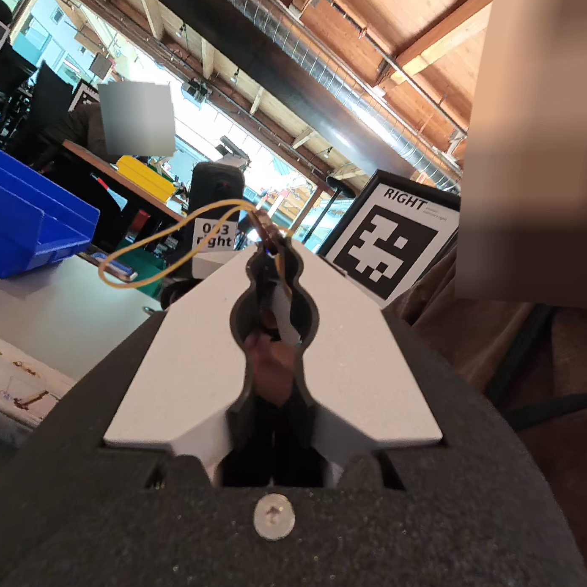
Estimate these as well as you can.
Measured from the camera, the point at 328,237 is 0.74 m away.
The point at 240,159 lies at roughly 2.75 m from the camera.
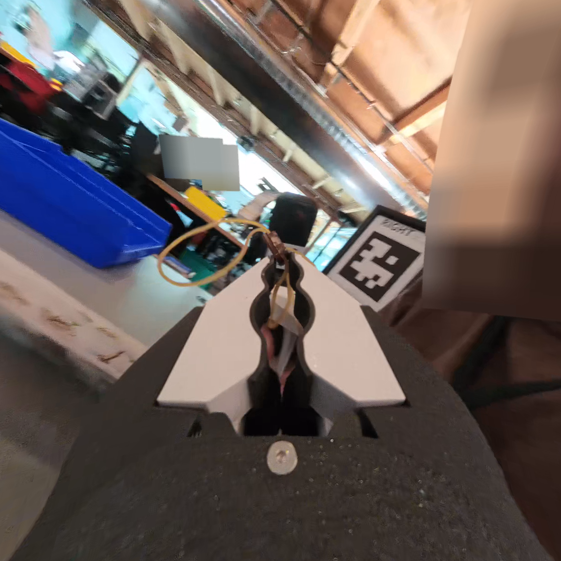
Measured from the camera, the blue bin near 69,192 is 0.40 m away.
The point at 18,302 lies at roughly 0.20 m from the camera.
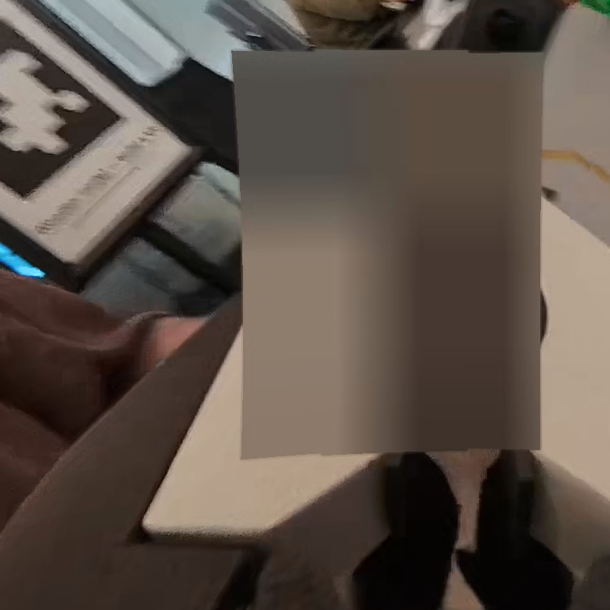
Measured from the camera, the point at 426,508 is 0.23 m away.
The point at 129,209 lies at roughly 0.72 m from the camera.
